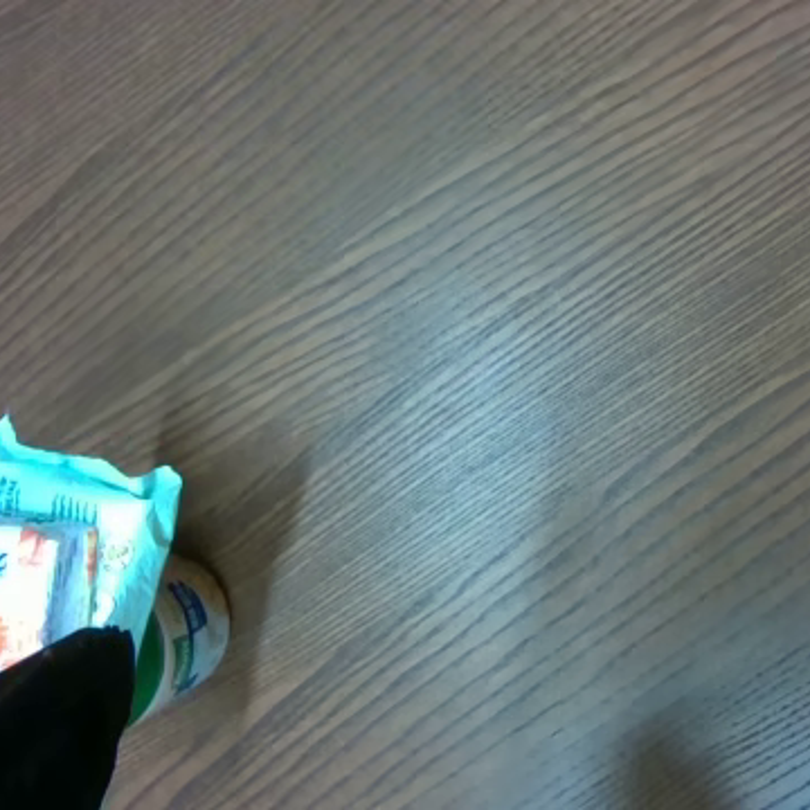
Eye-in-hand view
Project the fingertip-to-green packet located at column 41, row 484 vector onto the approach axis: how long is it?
Looks like 0.145 m.
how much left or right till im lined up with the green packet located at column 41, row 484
Should be 0.154 m left.
